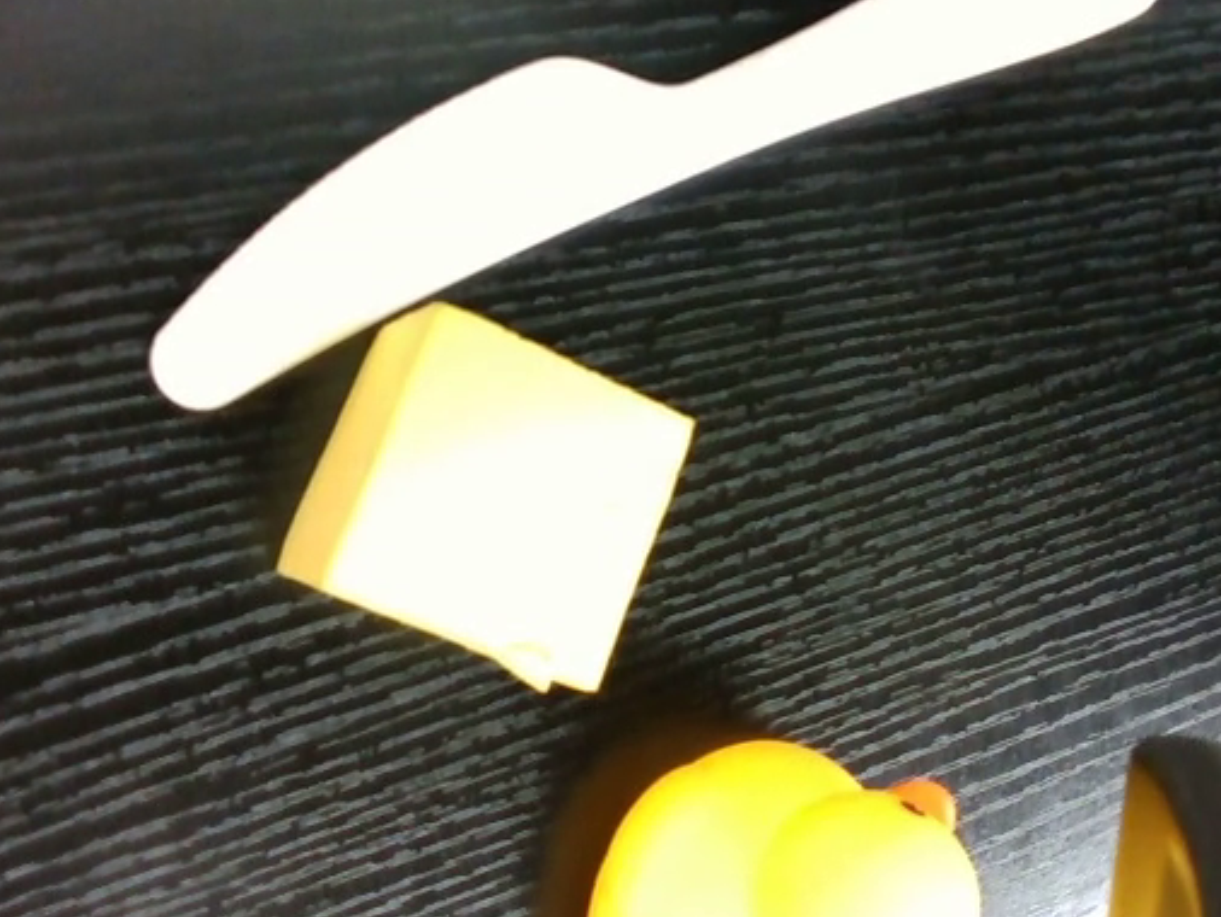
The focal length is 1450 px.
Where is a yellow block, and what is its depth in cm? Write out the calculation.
Location: (491, 493)
Edge pixels: (433, 631), (556, 355)
Size in pixels = √((556 - 433)² + (631 - 355)²) = 302 px
Actual size ≈ 3.5 cm
Depth = focal length × actual size / size in pixels = 1450 × 3.5 / 302 = 16.8 cm
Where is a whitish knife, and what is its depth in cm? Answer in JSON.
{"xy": [561, 143], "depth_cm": 20.4}
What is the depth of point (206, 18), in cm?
19.1
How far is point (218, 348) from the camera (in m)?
0.186
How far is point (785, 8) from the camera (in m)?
0.225
